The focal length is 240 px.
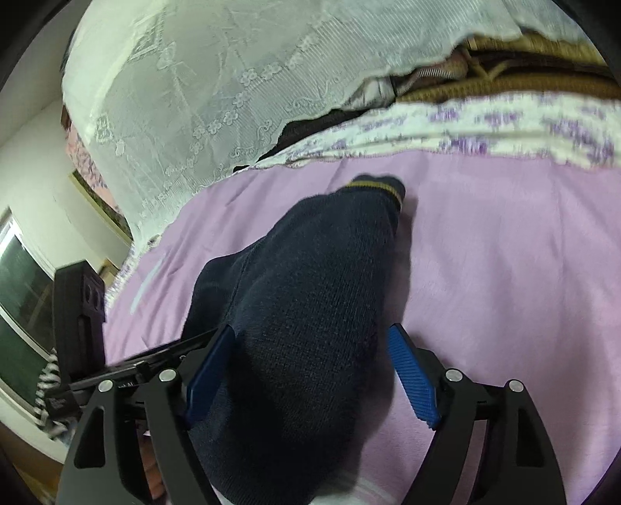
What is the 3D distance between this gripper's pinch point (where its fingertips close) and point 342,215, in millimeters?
75

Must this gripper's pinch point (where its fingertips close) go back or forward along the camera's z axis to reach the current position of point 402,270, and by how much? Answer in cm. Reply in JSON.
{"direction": "forward", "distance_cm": 2.1}

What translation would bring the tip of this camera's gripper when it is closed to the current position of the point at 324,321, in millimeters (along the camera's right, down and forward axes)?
(4, -10, -18)

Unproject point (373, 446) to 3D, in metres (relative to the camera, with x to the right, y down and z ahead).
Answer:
(0.029, 0.087, 0.087)

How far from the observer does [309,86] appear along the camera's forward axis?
16.15 inches

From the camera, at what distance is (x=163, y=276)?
16.24 inches

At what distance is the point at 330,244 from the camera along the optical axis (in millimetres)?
138

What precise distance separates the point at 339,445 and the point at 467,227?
15.5cm

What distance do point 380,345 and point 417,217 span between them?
0.11 metres

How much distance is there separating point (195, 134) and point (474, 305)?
740 millimetres

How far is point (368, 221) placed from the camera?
5.74 inches

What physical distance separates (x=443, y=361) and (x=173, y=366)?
145 mm

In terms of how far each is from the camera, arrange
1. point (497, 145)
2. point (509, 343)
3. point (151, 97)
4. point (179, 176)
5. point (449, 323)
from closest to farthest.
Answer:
point (509, 343) < point (449, 323) < point (497, 145) < point (151, 97) < point (179, 176)

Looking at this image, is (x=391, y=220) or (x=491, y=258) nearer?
(x=491, y=258)

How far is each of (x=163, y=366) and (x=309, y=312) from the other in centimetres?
8.7

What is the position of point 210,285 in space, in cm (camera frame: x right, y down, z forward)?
(-9.2, 1.9, 20.2)

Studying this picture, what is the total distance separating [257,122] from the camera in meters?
0.51

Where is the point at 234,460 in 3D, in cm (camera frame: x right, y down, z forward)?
(-3.6, 9.0, 7.8)

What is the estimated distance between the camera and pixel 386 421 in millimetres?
94

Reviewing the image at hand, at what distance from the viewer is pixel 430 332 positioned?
11.3cm

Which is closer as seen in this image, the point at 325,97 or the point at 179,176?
the point at 325,97

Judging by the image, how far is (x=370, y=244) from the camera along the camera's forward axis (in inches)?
5.38

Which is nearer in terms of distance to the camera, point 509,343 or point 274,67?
point 509,343

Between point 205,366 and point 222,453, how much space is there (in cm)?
5.1

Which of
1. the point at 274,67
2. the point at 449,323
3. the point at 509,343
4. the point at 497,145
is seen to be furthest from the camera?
the point at 274,67

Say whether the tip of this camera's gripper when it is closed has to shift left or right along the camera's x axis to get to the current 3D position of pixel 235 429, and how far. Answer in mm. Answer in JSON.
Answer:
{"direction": "left", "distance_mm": 37}

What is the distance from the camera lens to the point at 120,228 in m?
1.35
